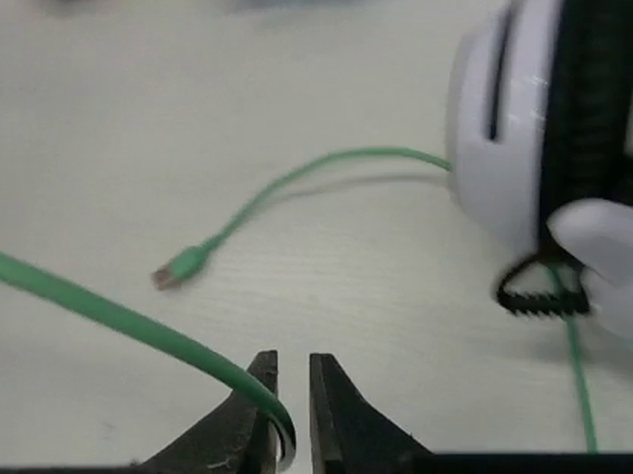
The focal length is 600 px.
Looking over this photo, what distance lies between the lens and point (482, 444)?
236 millimetres

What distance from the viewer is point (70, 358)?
344 millimetres

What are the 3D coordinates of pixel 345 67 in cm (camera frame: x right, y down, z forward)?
(1.5, -8.8, 31.9)

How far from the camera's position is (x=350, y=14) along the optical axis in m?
0.33

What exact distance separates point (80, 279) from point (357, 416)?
301 millimetres

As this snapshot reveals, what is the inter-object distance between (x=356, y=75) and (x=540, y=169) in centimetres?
16.2

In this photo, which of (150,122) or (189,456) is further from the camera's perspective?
(150,122)

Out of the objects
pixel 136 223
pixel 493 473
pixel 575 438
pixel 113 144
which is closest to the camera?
pixel 493 473

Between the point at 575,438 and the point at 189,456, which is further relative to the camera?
the point at 575,438

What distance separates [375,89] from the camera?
0.31 meters

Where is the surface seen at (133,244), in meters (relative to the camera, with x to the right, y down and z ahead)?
(-0.107, 0.005, 0.348)

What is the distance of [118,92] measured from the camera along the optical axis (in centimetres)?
39.2

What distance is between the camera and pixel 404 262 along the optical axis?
0.27 m

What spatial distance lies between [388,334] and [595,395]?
8.6 cm

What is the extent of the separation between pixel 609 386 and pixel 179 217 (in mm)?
230

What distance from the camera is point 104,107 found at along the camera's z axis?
0.39 meters

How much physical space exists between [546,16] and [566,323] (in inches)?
4.71

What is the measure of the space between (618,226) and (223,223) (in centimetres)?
21.6

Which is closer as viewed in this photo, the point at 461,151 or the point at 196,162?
the point at 461,151

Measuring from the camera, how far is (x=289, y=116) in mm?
325

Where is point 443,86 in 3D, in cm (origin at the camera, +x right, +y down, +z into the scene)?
(6.0, -7.1, 29.1)

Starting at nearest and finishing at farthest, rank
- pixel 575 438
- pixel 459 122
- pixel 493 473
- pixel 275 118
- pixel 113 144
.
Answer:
pixel 493 473 → pixel 459 122 → pixel 575 438 → pixel 275 118 → pixel 113 144

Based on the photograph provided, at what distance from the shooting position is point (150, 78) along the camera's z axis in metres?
0.38
